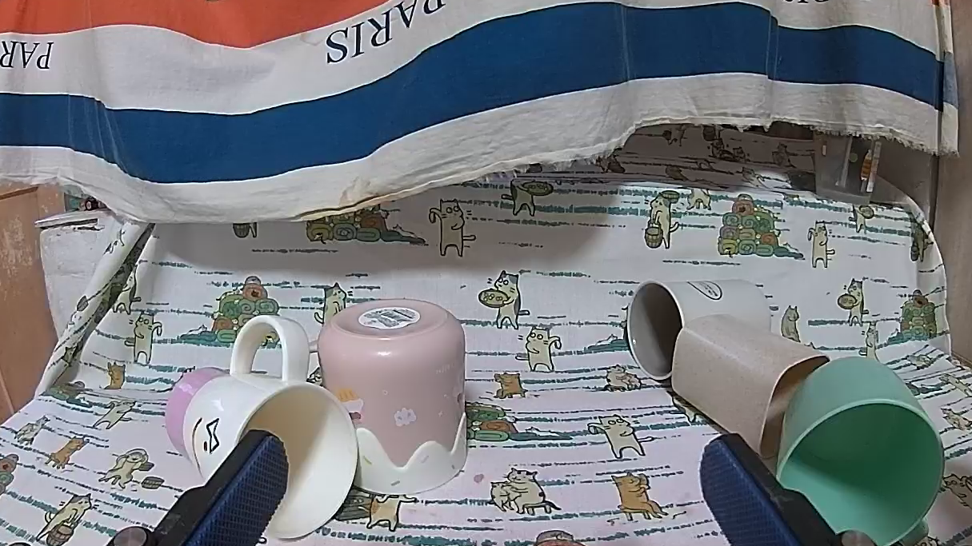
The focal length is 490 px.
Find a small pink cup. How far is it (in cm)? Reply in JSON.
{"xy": [393, 359], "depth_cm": 23.9}
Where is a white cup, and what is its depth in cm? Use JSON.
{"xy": [659, 308], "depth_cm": 41.8}
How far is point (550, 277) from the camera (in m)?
0.452
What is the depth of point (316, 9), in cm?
36.5
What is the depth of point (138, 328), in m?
0.396
